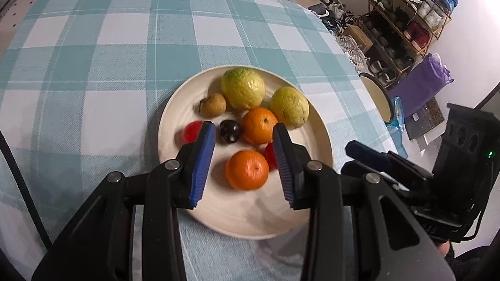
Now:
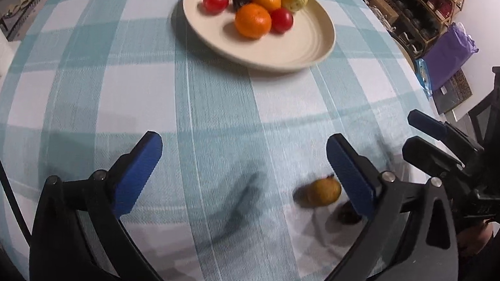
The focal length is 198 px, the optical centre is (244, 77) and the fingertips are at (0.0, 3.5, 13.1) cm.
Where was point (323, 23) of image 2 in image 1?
[319, 139]
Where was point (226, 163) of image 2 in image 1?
out of view
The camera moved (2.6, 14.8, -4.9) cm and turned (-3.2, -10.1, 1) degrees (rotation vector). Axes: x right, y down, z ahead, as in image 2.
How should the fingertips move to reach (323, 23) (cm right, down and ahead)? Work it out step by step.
In image 1: (319, 139)
Lens distortion: too large to triangulate
Depth ≈ 26.7 cm
Right of the camera ≈ 11.5 cm
Down from the camera ≈ -7.8 cm
Offset = (right, down, depth) − fingertips = (11.5, -7.8, 26.7) − (0.0, 3.5, 13.1) = (11.5, -11.3, 13.6) cm
If I closed now, would that point be between the fingertips? no
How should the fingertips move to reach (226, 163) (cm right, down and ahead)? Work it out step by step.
In image 1: out of view, so can't triangulate
Depth ≈ 15.0 cm
Right of the camera ≈ -1.5 cm
Down from the camera ≈ 7.1 cm
Offset = (right, down, depth) − fingertips = (-1.5, 7.1, 15.0) − (0.0, 3.5, 13.1) = (-1.5, 3.6, 1.9) cm
If I closed now, would that point be between the fingertips? no
